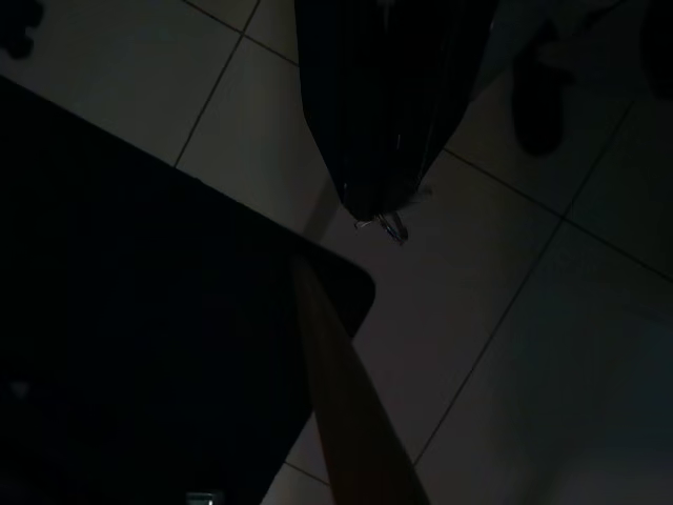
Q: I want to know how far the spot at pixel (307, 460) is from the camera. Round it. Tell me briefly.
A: Its depth is about 76 cm.
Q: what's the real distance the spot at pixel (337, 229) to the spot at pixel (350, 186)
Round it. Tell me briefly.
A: About 61 cm.
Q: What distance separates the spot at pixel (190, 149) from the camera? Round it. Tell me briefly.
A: About 70 cm from the camera.
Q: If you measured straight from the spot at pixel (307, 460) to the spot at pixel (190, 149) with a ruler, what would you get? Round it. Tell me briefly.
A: ~59 cm
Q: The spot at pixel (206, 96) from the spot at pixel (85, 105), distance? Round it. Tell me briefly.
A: Looks like 21 cm.
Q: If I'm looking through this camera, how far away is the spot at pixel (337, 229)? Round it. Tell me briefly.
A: Maybe 70 cm.
